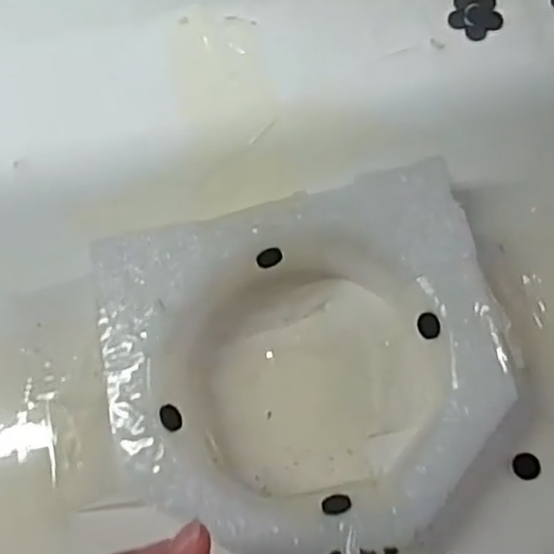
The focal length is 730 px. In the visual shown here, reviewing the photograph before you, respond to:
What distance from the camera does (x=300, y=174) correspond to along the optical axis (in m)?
0.333

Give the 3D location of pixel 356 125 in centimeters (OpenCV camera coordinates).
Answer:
(3.7, -7.2, 34.0)

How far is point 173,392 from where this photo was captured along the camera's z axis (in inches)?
10.85

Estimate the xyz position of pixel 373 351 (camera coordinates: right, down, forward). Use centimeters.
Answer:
(4.0, 3.1, 30.3)

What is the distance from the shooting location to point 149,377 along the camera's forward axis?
27.1 cm

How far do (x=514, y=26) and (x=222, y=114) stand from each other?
0.495ft

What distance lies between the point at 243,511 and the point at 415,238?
0.393 feet

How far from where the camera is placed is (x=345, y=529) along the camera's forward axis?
0.251m

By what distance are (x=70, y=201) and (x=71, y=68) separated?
7.1 centimetres

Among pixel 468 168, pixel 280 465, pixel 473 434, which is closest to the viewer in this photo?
pixel 473 434

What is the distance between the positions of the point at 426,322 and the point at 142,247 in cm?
11.4

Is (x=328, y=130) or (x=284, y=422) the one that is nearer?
(x=284, y=422)

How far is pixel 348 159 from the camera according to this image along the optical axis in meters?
0.334

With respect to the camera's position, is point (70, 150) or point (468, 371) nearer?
point (468, 371)

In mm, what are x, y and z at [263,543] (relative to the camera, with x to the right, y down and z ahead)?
(-5, 92, 251)

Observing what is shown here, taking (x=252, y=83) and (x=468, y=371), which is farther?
(x=252, y=83)

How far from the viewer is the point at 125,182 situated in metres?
0.332

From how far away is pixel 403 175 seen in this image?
0.957 feet

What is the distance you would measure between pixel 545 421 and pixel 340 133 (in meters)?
0.157

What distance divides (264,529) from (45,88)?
229mm

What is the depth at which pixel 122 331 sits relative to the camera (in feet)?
0.903

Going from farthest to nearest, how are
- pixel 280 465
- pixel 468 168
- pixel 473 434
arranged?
pixel 468 168, pixel 280 465, pixel 473 434

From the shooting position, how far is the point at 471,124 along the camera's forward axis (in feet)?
1.112
